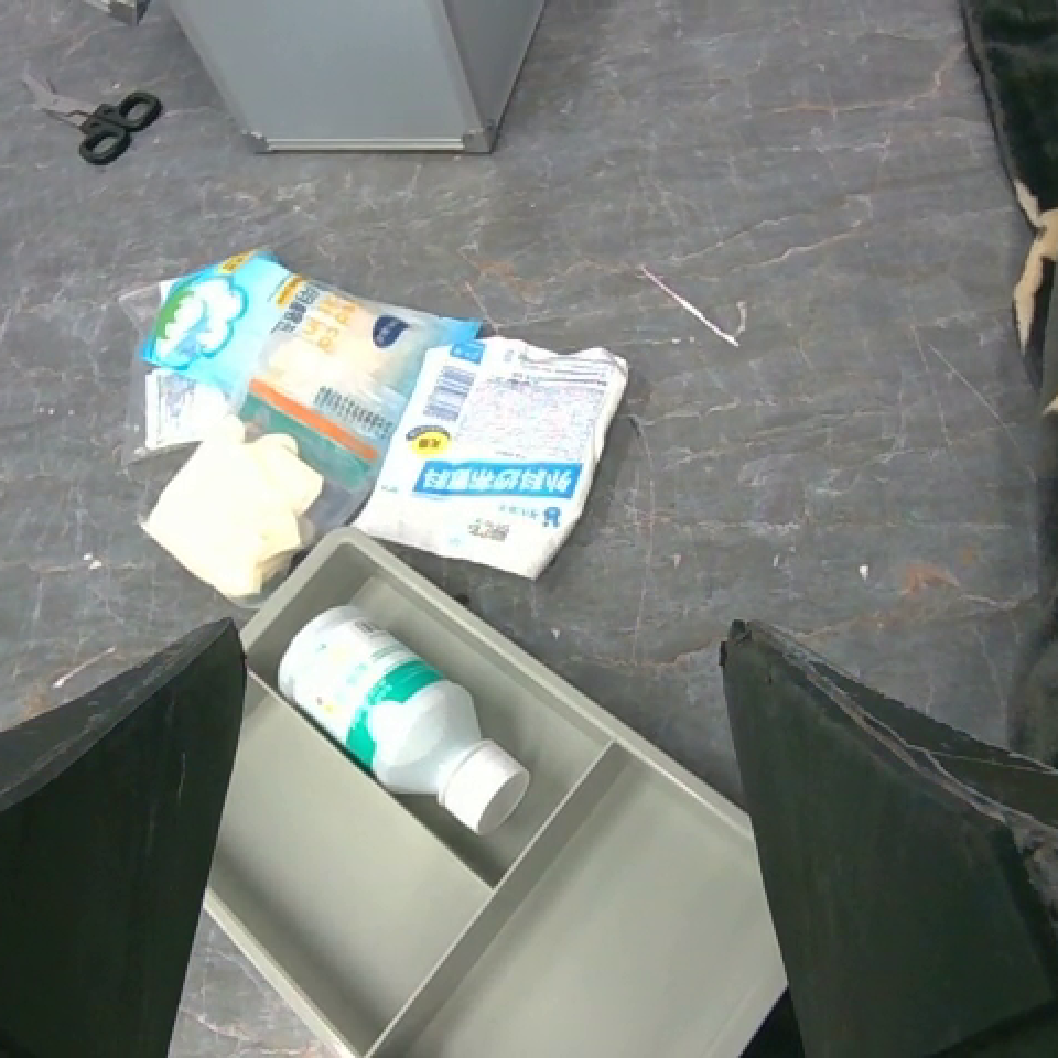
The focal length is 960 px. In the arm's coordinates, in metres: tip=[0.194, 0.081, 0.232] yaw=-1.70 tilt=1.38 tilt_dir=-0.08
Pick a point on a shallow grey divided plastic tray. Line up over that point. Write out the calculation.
Shallow grey divided plastic tray: pixel (598, 926)
Spot straight below the gripper: (642, 864)
Offset right in the picture ≈ -0.018 m
Offset up in the picture ≈ -0.020 m
Picture right, in the arm's axes = (cos(yaw), sin(yaw)) = (cos(-1.70), sin(-1.70)) = (-0.129, -0.992)
Picture up, in the arm's axes = (-sin(yaw), cos(yaw)) = (0.992, -0.129)
Move = offset right · picture right + offset up · picture up = -0.018 · (-0.129, -0.992) + (-0.020) · (0.992, -0.129) = (-0.018, 0.020) m
New position = tip + move = (0.194, 0.081) + (-0.018, 0.020) = (0.176, 0.101) m
Length of the move = √((-0.018)² + 0.020²) = 0.027 m
Lined up before the move (within 0.02 m)? 0.027 ≥ 0.02, so no
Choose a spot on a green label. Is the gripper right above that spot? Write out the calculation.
Green label: pixel (389, 706)
Spot straight below the gripper: (642, 864)
Offset right in the picture ≈ -0.081 m
Offset up in the picture ≈ 0.051 m
Picture right, in the arm's axes = (cos(yaw), sin(yaw)) = (cos(-1.70), sin(-1.70)) = (-0.129, -0.992)
Picture up, in the arm's axes = (-sin(yaw), cos(yaw)) = (0.992, -0.129)
Move = offset right · picture right + offset up · picture up = -0.081 · (-0.129, -0.992) + 0.051 · (0.992, -0.129) = (0.061, 0.074) m
New position = tip + move = (0.194, 0.081) + (0.061, 0.074) = (0.255, 0.155) m
Length of the move = √(0.061² + 0.074²) = 0.096 m
Lined up (within 0.02 m)? 0.096 ≥ 0.02, so no
